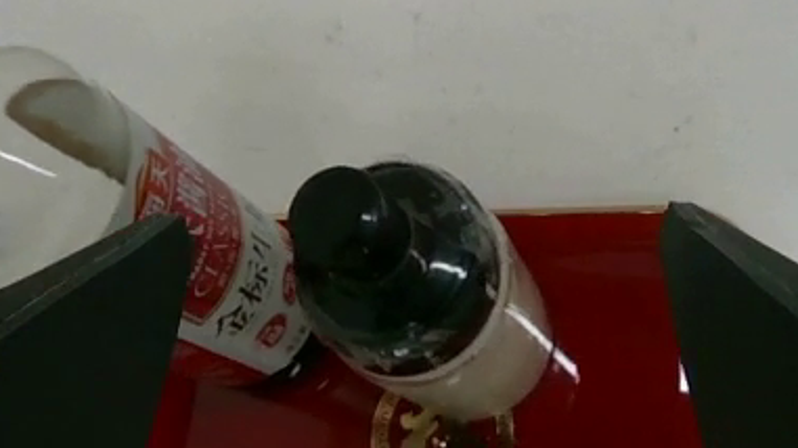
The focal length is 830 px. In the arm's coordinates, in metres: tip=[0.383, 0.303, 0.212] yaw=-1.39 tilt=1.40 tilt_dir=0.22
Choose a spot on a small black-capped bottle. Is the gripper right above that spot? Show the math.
Small black-capped bottle: at (405, 285)
Going straight down, the gripper lands at: (566, 413)
Offset right in the picture ≈ -0.024 m
Offset up in the picture ≈ 0.013 m
Picture right, in the arm's axes = (cos(yaw), sin(yaw)) = (cos(-1.39), sin(-1.39)) = (0.180, -0.984)
Picture up, in the arm's axes = (-sin(yaw), cos(yaw)) = (0.984, 0.180)
Move = offset right * picture right + offset up * picture up = -0.024 * (0.180, -0.984) + 0.013 * (0.984, 0.180) = (0.008, 0.026) m
Target = tip + move = (0.383, 0.303) + (0.008, 0.026) = (0.391, 0.329) m
Distance to move = sqrt(0.008^2 + 0.026^2) = 0.027 m
Lined up (within 0.02 m)? 0.027 >= 0.02, so no
